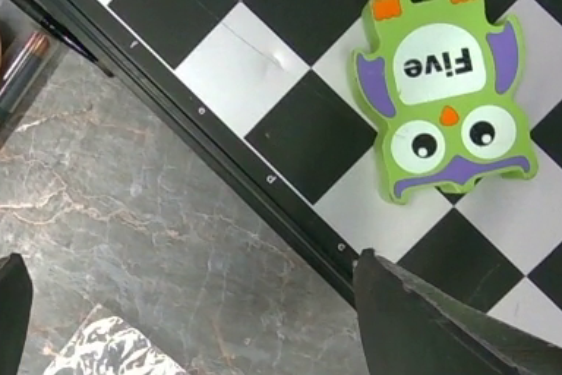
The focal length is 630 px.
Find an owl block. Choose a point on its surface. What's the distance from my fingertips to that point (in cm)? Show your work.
Where the fingertips would meet: at (190, 269), depth ≈ 15.0 cm
Owl block: at (435, 72), depth ≈ 20.7 cm
Forward = object depth - fingertip depth = 20.7 - 15.0 = 5.7 cm
Right of the fingertips ≈ 8.0 cm
Down from the fingertips ≈ -5.8 cm
Distance = sqrt(forward^2 + right^2 + down^2) = sqrt(5.7^2 + 8.0^2 + (-5.8)^2) = 11.4 cm
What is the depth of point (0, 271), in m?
0.131
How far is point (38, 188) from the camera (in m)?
0.278
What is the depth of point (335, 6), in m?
0.227
